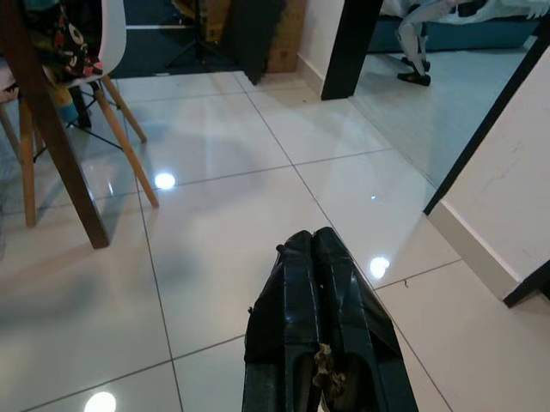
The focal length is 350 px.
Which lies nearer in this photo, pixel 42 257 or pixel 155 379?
pixel 155 379

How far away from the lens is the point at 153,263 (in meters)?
0.942

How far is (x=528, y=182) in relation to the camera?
88.7 cm

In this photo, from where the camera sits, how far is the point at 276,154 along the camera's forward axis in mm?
1314

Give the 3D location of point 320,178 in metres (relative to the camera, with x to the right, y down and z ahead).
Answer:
(0.165, -0.091, 1.260)

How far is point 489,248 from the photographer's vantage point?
1015 mm

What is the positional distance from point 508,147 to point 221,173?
0.862 metres

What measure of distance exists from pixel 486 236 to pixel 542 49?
507mm

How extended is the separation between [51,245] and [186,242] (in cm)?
35.8

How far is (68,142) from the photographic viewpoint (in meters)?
0.698

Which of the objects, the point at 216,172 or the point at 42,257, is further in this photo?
the point at 216,172

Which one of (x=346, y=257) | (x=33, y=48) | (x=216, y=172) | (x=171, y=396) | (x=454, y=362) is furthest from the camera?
(x=216, y=172)

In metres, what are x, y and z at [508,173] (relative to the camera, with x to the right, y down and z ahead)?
(0.629, -0.079, 0.926)

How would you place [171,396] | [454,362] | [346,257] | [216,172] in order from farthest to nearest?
[216,172]
[454,362]
[171,396]
[346,257]

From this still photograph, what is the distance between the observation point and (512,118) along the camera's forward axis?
0.890 meters

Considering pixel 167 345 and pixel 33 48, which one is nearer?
pixel 33 48

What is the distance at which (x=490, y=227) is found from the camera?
1002 millimetres

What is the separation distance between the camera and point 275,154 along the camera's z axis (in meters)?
1.317

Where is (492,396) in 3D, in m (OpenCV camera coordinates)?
(0.526, 0.468, 0.832)

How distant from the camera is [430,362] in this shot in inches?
33.93

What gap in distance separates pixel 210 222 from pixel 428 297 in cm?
67.4

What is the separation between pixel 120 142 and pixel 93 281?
1.227 feet

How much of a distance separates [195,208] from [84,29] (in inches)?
21.88
